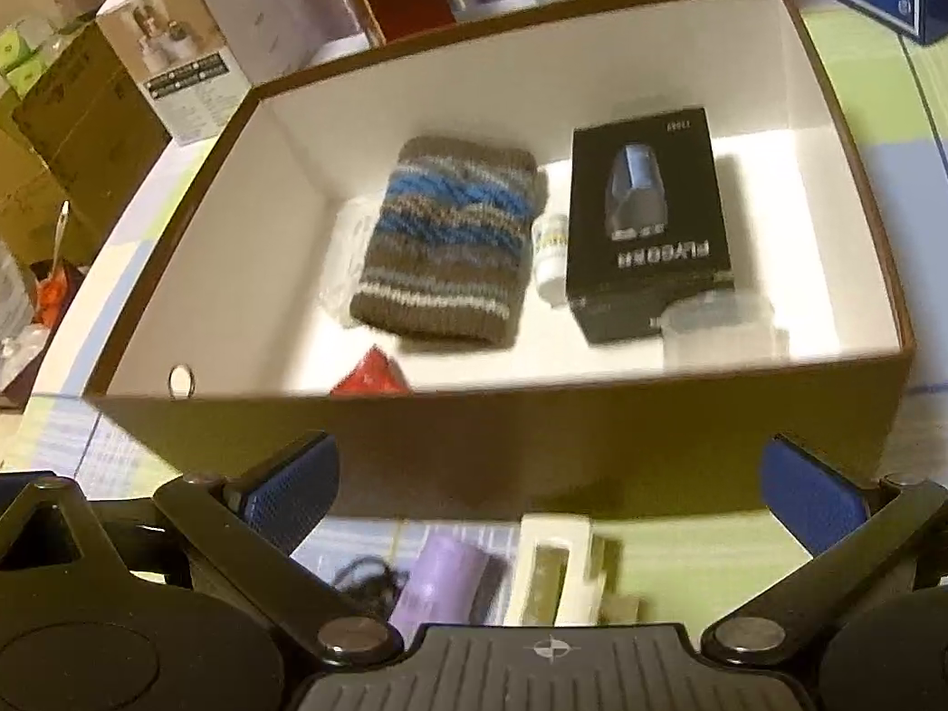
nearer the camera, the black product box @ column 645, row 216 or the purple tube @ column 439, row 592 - the purple tube
